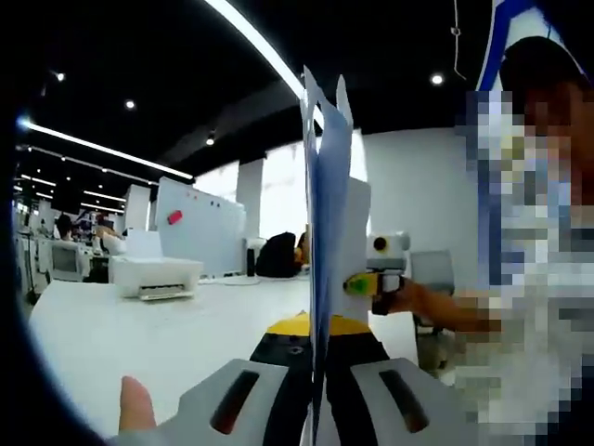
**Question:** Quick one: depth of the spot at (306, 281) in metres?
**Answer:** 1.32

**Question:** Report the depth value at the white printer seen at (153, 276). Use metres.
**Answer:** 0.58

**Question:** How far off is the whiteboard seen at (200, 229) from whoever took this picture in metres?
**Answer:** 1.22

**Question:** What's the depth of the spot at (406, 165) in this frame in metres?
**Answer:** 2.46

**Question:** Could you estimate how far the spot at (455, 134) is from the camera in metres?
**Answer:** 2.19

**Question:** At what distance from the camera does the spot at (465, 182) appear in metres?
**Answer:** 2.08

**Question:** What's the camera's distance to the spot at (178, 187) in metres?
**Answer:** 1.05

